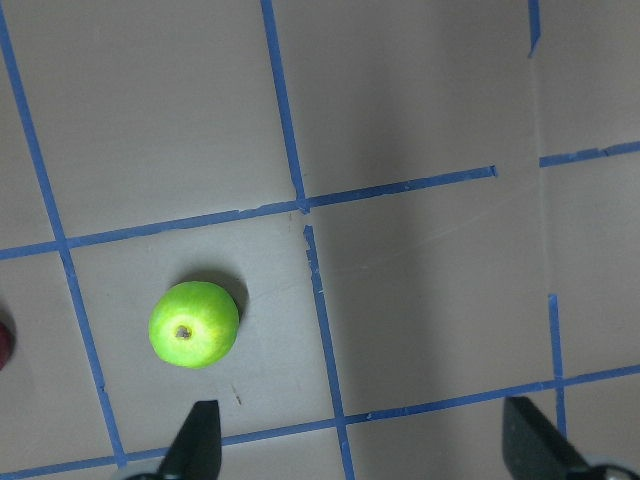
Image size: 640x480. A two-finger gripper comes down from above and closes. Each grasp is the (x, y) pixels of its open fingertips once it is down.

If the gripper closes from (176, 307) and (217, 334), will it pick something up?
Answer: No

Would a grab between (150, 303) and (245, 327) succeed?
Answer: Yes

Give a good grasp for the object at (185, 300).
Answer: [[154, 295], [238, 345]]

